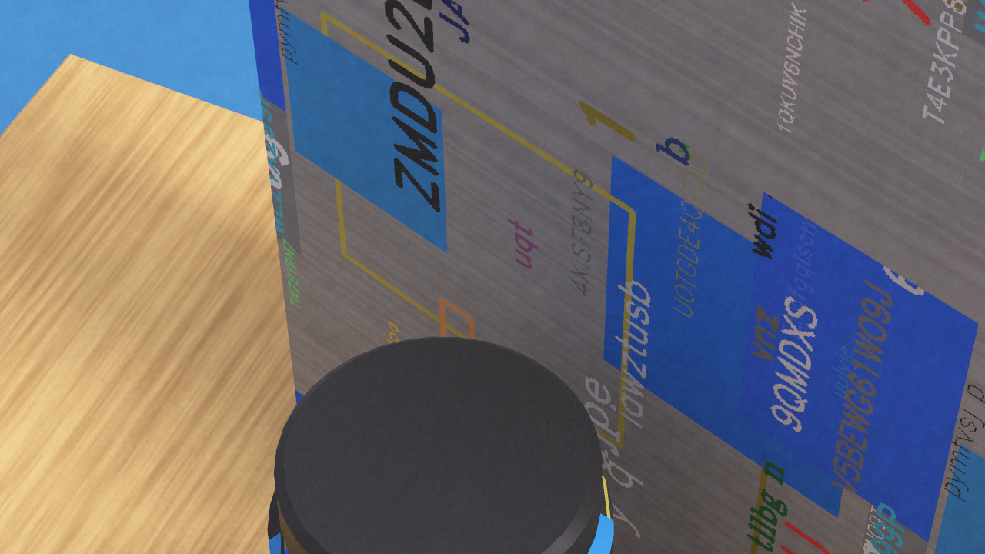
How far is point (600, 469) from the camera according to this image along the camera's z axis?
1.434ft

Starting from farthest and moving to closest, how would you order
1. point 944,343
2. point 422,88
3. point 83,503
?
point 83,503, point 422,88, point 944,343

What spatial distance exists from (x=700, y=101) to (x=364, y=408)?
0.291ft

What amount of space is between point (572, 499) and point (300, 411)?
0.179ft

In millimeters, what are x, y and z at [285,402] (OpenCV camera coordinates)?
(-55, 33, 631)

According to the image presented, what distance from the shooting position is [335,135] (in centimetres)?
50.6

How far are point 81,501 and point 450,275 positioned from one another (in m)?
0.153

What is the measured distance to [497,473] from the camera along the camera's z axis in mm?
435

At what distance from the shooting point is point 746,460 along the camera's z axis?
1.539 feet

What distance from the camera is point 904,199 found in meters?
0.387

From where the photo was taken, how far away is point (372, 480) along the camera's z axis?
434 mm

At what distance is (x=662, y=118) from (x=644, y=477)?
0.108 metres

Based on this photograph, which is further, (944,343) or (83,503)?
(83,503)

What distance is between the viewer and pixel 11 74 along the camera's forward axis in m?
1.962

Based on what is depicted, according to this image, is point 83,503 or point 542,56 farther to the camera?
point 83,503

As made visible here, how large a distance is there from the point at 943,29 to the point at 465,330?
184mm

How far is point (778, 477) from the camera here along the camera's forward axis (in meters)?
0.465

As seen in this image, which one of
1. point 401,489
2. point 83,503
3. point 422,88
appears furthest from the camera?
point 83,503

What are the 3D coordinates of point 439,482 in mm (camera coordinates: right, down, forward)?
(-10, 37, 434)

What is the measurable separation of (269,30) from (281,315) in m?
0.164

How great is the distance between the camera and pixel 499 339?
51.0cm

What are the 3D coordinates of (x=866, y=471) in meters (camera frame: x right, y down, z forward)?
(0.070, 0.036, 0.442)
